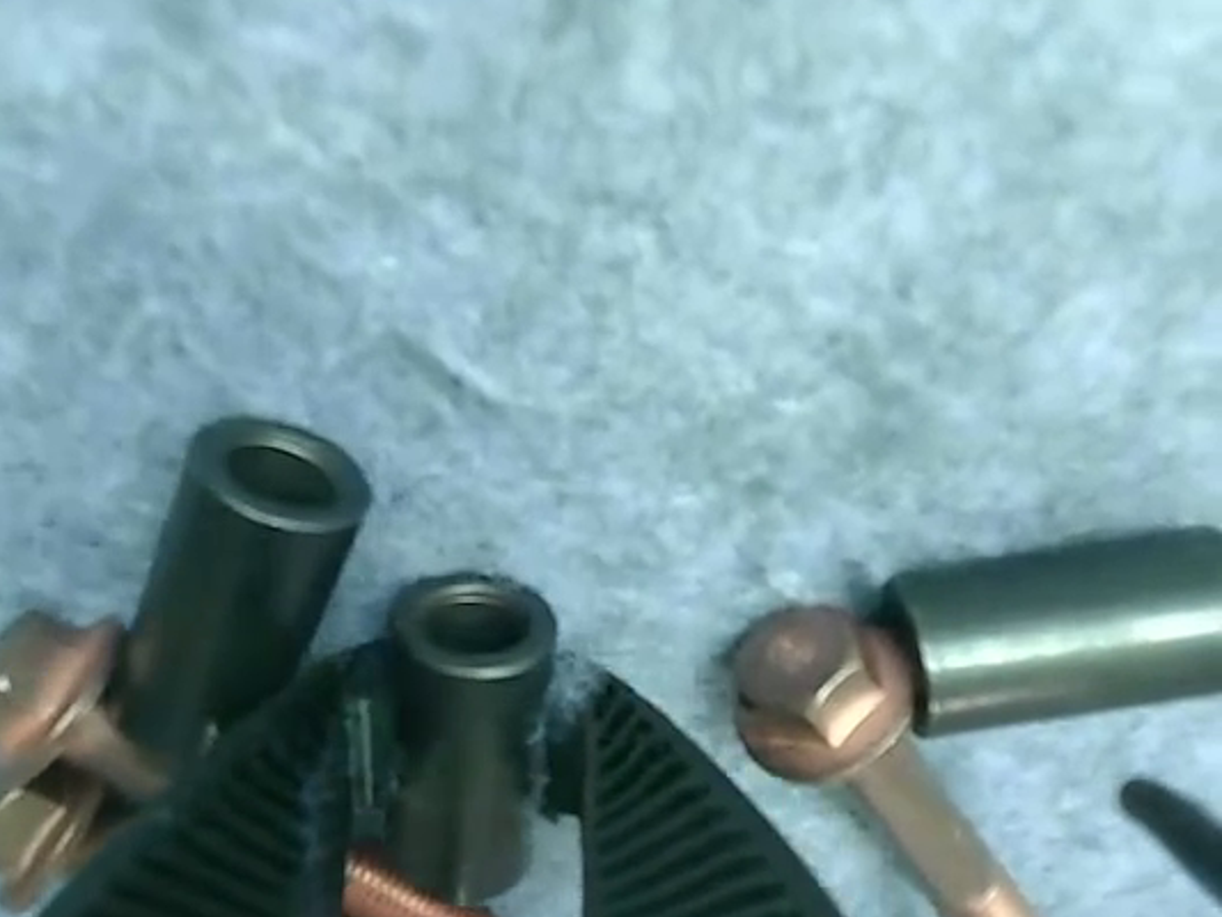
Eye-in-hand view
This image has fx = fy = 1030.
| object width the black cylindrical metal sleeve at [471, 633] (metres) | 0.014 |
